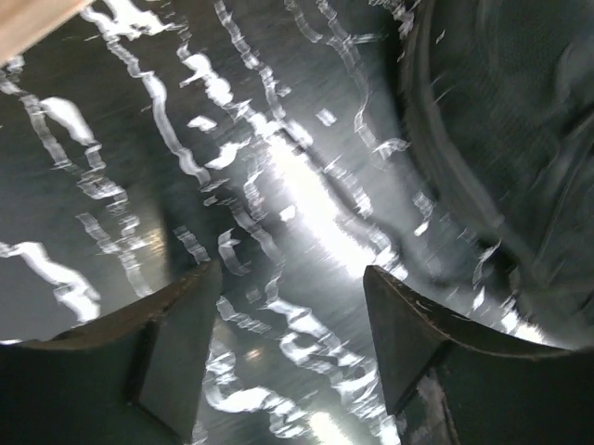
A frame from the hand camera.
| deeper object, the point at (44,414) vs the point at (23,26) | The point at (23,26). |
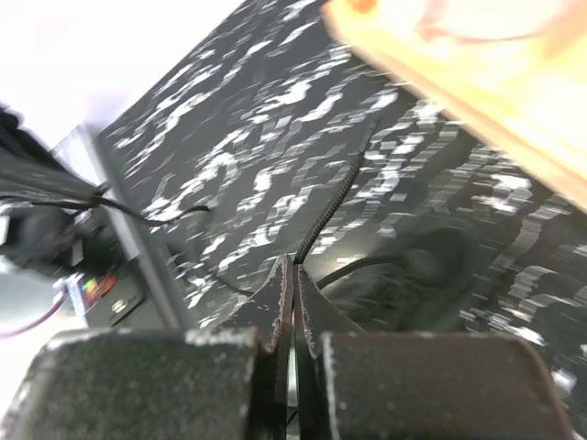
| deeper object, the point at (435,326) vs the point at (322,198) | The point at (322,198). |
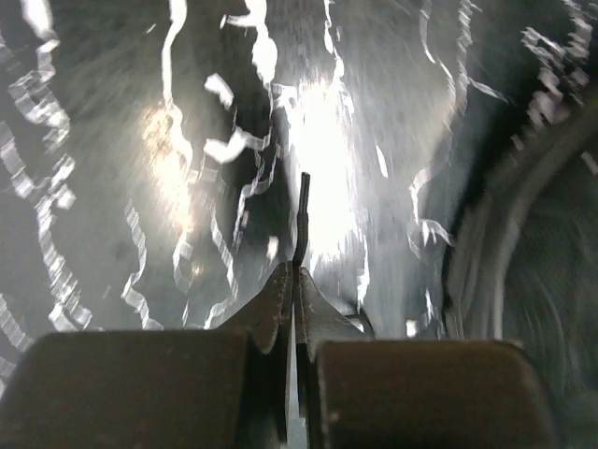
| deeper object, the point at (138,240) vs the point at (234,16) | The point at (138,240). |
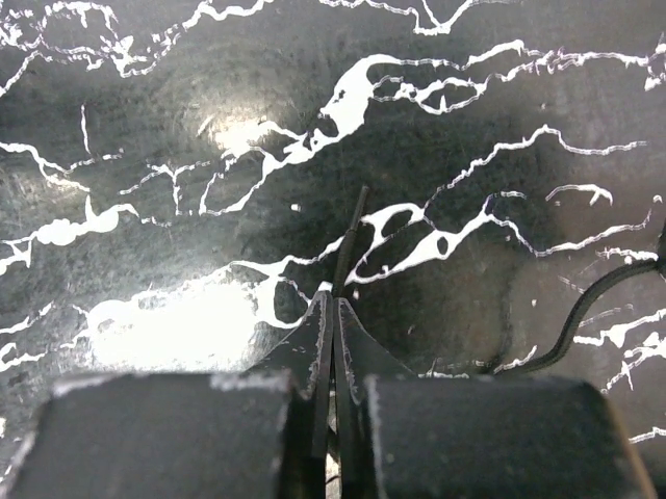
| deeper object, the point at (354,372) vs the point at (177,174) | The point at (177,174). |
